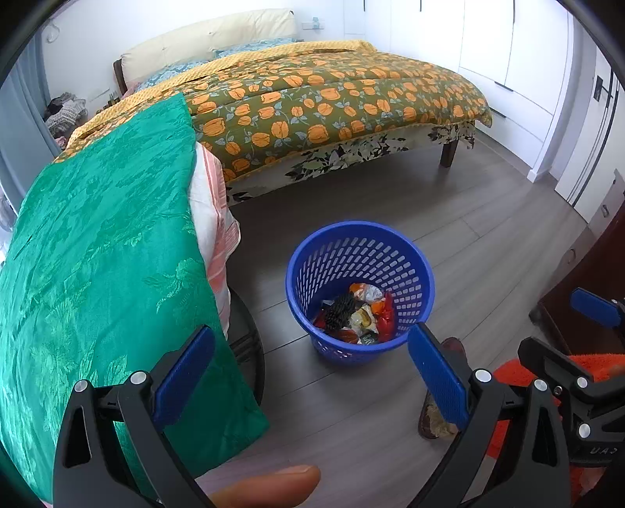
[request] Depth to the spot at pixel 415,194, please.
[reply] 87.4 cm
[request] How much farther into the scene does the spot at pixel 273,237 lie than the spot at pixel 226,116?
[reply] 33.5 cm
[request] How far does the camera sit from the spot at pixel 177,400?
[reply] 6.8 cm
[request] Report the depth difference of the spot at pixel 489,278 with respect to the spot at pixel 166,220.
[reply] 47.1 cm
